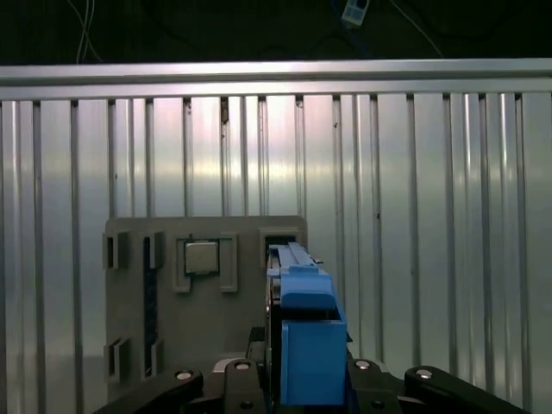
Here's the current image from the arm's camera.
**Question:** Using depth, how far is the surface at (538,310) from the surface at (75,88) (cm)? Answer in a sentence.
**Answer:** The surface at (75,88) lies at a distance from the surface at (538,310) of about 55 centimetres.

**Question:** If I'm looking through this camera, how far away is the surface at (29,109) (cm)? Answer in a sentence.
**Answer:** From where the picture was taken, the surface at (29,109) is about 36 centimetres away.

**Question:** Does the gap between the lens and the surface at (75,88) exceed 80 centimetres? (Y/N)
**Answer:** N

**Question:** Let me check the distance from the surface at (76,366) to the surface at (185,312). In cm, please. Answer in a sentence.
**Answer:** From the surface at (76,366) to the surface at (185,312) it is 13 centimetres.

**Question:** dist the surface at (468,111) to the surface at (421,118) (cm)? Answer in a sentence.
**Answer:** The straight-line distance between the surface at (468,111) and the surface at (421,118) is 5 centimetres.

**Question:** Let me know the depth of the surface at (421,118). In cm, please. Answer in a sentence.
**Answer:** The camera is separated from the surface at (421,118) by 37 centimetres.

**Question:** camera to the surface at (185,312) distance pls
In cm, please. Answer in a sentence.
**Answer:** The depth of the surface at (185,312) is 35 centimetres.

**Question:** Estimate depth: the surface at (468,111). In cm, please. Answer in a sentence.
**Answer:** From where the picture was taken, the surface at (468,111) is about 37 centimetres away.

